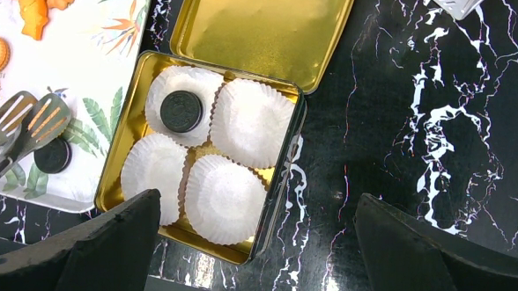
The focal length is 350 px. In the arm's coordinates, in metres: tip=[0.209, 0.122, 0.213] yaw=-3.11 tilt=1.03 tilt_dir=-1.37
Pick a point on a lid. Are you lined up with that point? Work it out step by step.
Lid: at (267, 6)
Going straight down, the gripper lands at: (311, 200)
Offset right in the image ≈ -0.039 m
Offset up in the image ≈ 0.206 m
Image right, in the arm's axes = (cos(yaw), sin(yaw)) = (cos(-3.11), sin(-3.11)) = (-1.000, -0.032)
Image up, in the arm's axes = (-sin(yaw), cos(yaw)) = (0.032, -1.000)
Move = offset right * image right + offset up * image up = -0.039 * (-1.000, -0.032) + 0.206 * (0.032, -1.000) = (0.046, -0.205) m
Goal = tip + move = (0.209, 0.122) + (0.046, -0.205) = (0.255, -0.083) m
Length of the move = sqrt(0.046^2 + (-0.205)^2) = 0.210 m
Lined up (within 0.02 m)? 0.210 >= 0.02, so no
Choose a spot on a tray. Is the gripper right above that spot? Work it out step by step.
Tray: at (83, 59)
Going straight down, the gripper lands at: (311, 200)
Offset right in the image ≈ -0.267 m
Offset up in the image ≈ 0.174 m
Image right, in the arm's axes = (cos(yaw), sin(yaw)) = (cos(-3.11), sin(-3.11)) = (-1.000, -0.032)
Image up, in the arm's axes = (-sin(yaw), cos(yaw)) = (0.032, -1.000)
Move = offset right * image right + offset up * image up = -0.267 * (-1.000, -0.032) + 0.174 * (0.032, -1.000) = (0.273, -0.165) m
Goal = tip + move = (0.209, 0.122) + (0.273, -0.165) = (0.482, -0.043) m
Length of the move = sqrt(0.273^2 + (-0.165)^2) = 0.319 m
Lined up (within 0.02 m)? 0.319 >= 0.02, so no
